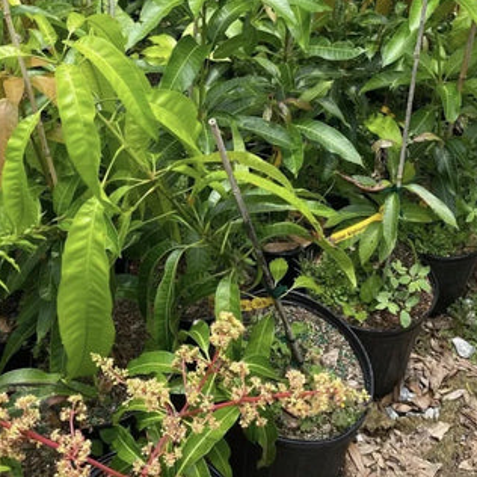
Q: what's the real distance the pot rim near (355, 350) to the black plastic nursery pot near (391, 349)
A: 18 centimeters
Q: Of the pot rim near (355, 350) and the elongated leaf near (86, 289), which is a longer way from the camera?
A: the pot rim
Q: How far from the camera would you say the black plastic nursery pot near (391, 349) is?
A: 199 centimeters
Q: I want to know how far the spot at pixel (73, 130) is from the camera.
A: 131 centimeters
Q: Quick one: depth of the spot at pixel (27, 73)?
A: 151 centimeters
